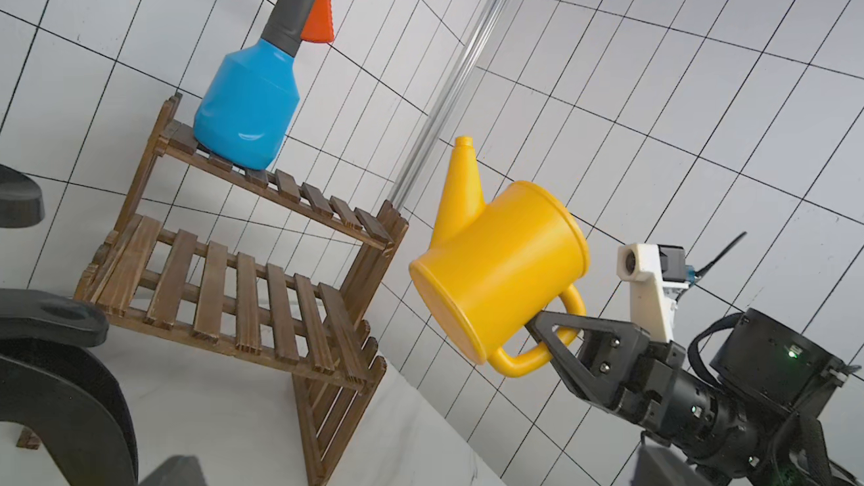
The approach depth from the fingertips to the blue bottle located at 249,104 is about 0.41 meters.
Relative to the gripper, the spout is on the right.
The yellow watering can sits 0.25 meters from the gripper's fingertips.
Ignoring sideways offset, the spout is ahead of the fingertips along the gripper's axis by 0.28 meters.
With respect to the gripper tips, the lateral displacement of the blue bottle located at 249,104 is 0.16 meters to the left.
